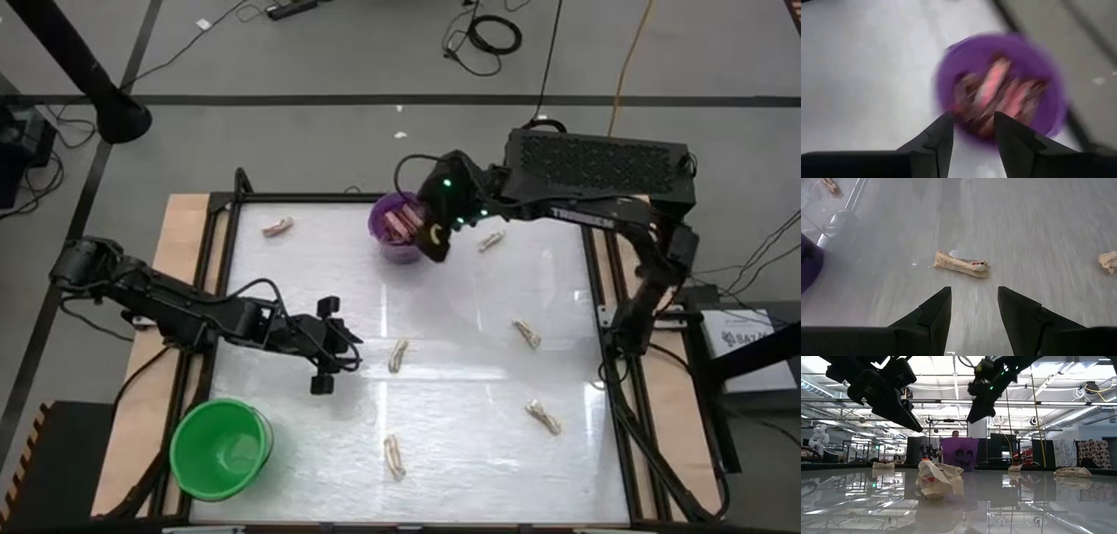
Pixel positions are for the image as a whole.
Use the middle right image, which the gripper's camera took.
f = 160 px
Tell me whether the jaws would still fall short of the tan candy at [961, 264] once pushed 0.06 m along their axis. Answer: yes
